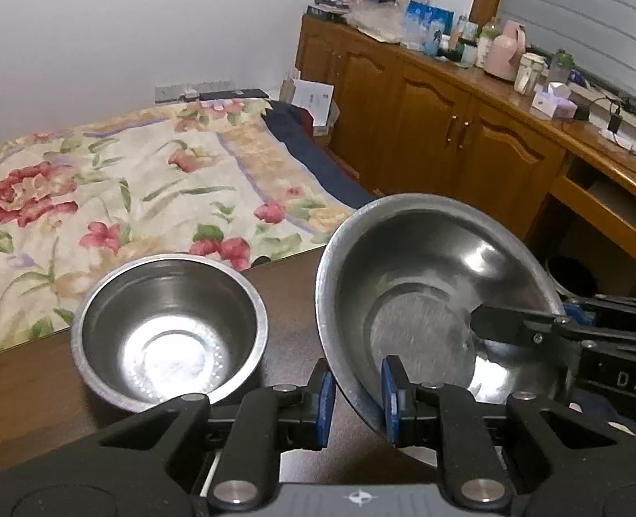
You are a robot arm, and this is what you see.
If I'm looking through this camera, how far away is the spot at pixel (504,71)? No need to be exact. 128 cm
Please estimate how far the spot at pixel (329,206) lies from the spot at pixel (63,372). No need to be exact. 73 cm
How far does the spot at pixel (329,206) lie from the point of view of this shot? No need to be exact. 92 cm
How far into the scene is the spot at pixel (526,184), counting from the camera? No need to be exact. 110 cm
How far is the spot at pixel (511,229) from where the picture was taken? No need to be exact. 118 cm
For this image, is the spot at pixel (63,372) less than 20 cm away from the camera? no
